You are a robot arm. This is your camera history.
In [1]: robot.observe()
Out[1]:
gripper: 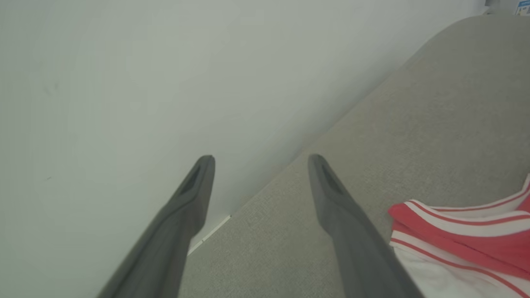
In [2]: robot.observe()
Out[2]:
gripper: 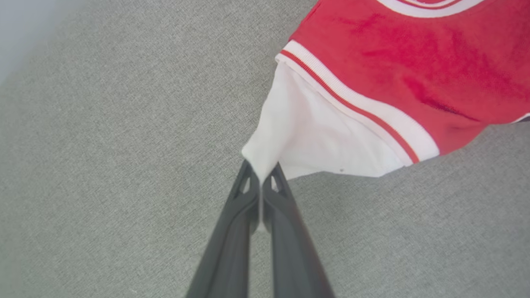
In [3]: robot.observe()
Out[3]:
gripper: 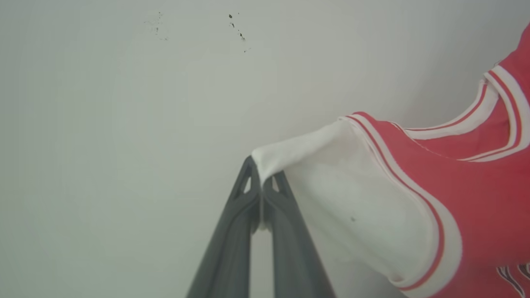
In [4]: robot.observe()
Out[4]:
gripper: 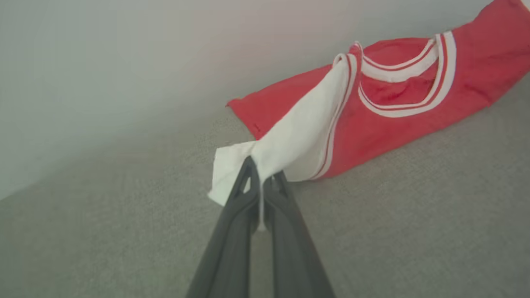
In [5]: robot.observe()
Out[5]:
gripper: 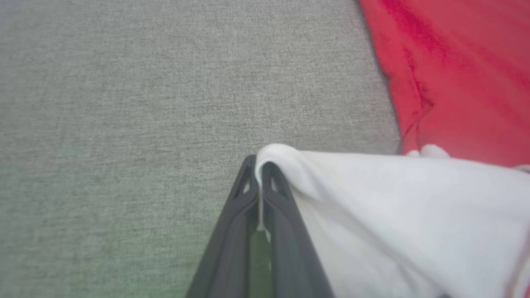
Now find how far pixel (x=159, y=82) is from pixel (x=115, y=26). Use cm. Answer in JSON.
{"result_cm": 6.0}

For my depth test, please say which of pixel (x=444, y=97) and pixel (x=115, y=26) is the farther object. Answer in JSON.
{"result": "pixel (x=115, y=26)"}

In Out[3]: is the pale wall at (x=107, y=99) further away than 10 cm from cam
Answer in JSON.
{"result": true}

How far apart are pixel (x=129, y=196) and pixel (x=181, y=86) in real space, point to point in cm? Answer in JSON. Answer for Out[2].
{"result_cm": 10.4}

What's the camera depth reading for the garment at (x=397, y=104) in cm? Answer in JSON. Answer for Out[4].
{"result_cm": 25.1}

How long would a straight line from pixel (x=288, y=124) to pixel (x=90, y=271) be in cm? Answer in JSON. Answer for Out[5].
{"result_cm": 10.1}

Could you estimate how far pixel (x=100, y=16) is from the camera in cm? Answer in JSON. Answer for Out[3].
{"result_cm": 27.6}

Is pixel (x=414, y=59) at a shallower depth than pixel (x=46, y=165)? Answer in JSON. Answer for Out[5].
{"result": false}

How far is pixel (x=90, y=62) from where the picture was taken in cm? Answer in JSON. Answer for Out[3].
{"result_cm": 28.6}

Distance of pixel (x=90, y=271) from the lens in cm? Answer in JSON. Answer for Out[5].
{"result_cm": 8.9}

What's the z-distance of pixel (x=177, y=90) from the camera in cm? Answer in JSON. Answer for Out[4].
{"result_cm": 44.2}

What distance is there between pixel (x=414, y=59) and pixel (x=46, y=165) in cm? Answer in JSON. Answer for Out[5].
{"result_cm": 20.1}

